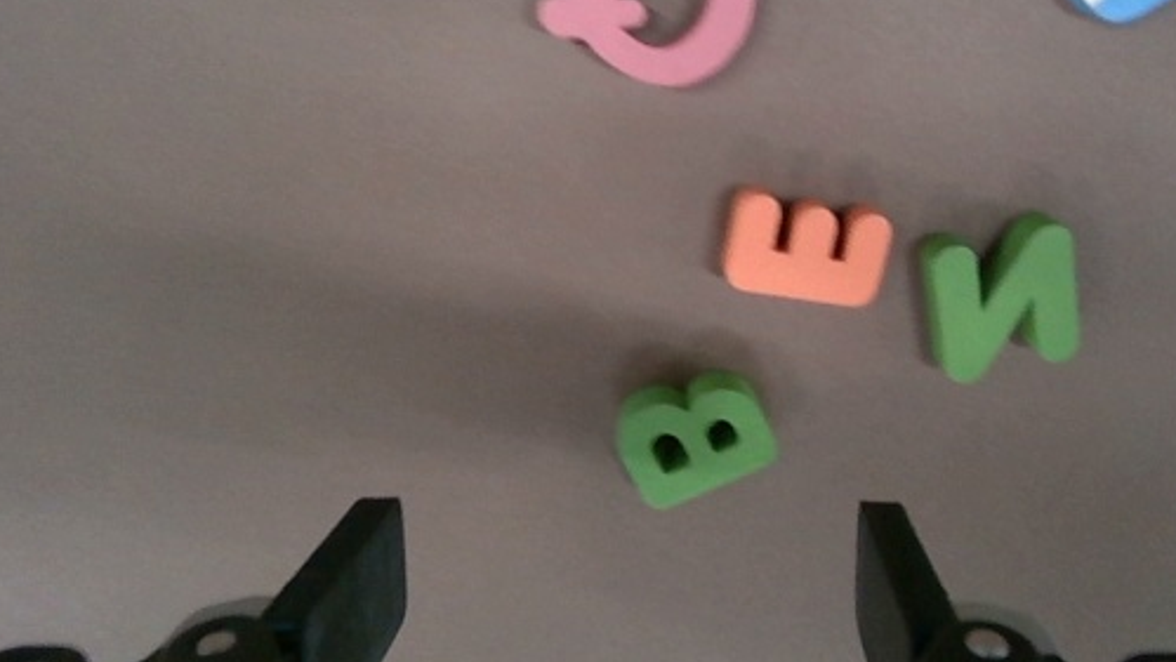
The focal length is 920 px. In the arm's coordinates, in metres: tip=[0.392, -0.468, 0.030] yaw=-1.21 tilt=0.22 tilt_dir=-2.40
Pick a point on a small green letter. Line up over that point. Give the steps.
Small green letter: pixel (691, 444)
Where the gripper would land: (624, 466)
Gap right in the image ~ 0.014 m
Gap up in the image ~ 0.005 m
Image right, in the arm's axes = (cos(yaw), sin(yaw)) = (cos(-1.21), sin(-1.21)) = (0.353, -0.936)
Image up, in the arm's axes = (-sin(yaw), cos(yaw)) = (0.936, 0.353)
Move = gap right * image right + gap up * image up = 0.014 * (0.353, -0.936) + 0.005 * (0.936, 0.353) = (0.010, -0.011) m
Goal = tip + move = (0.392, -0.468) + (0.010, -0.011) = (0.402, -0.479) m
Distance to move = sqrt(0.010**2 + (-0.011)**2) = 0.015 m
Lined up already (within 0.02 m)? 0.015 < 0.02, so yes
